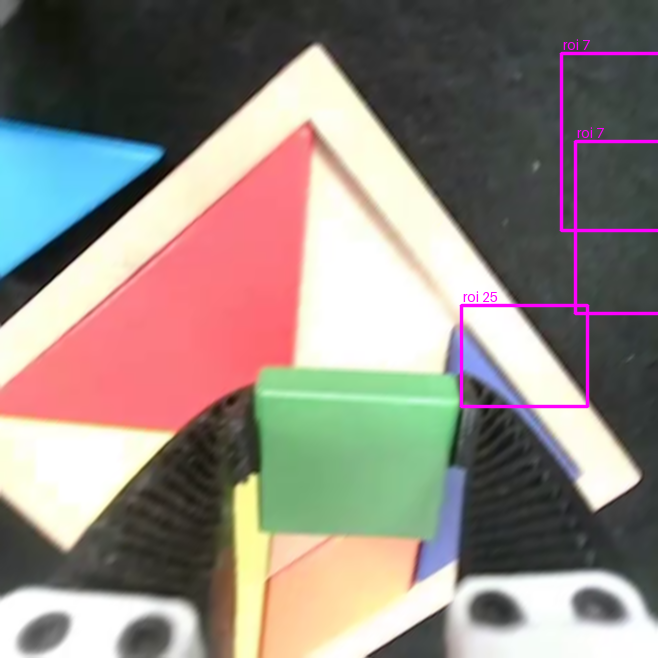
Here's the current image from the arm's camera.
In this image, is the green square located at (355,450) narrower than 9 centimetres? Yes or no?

Yes.

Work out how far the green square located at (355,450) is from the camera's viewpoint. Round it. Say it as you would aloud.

Twelve centimetres.

